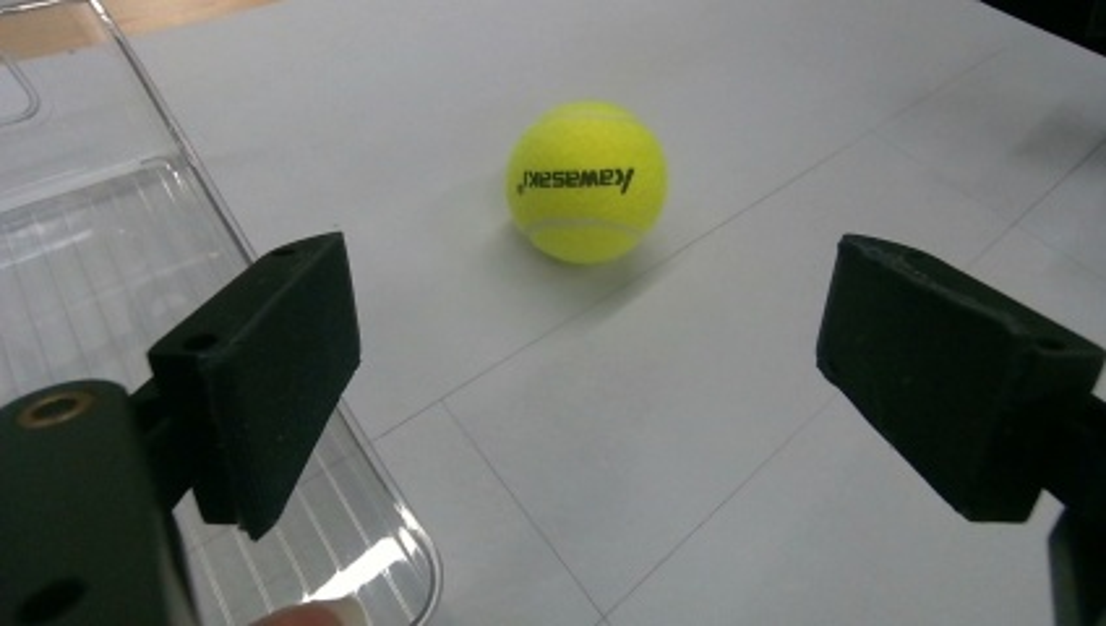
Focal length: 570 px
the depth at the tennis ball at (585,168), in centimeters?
20.9 centimeters
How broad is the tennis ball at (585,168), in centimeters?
6.3 centimeters
